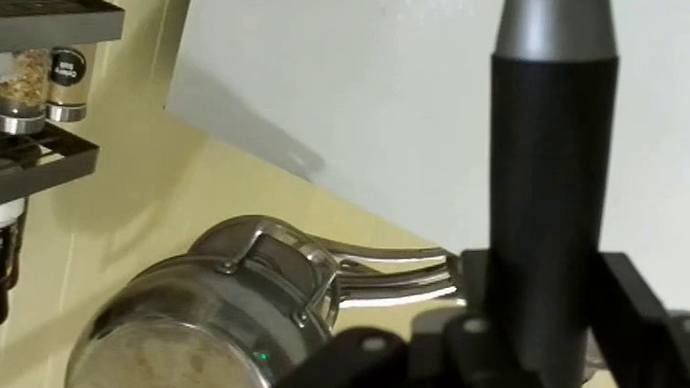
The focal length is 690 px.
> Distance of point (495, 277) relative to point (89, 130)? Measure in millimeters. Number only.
665
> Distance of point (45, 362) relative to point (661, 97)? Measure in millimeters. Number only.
748
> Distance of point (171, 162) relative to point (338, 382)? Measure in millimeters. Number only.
839
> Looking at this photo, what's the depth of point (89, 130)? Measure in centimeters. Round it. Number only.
74
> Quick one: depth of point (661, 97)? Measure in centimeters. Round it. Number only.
58
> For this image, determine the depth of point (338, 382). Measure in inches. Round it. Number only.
4
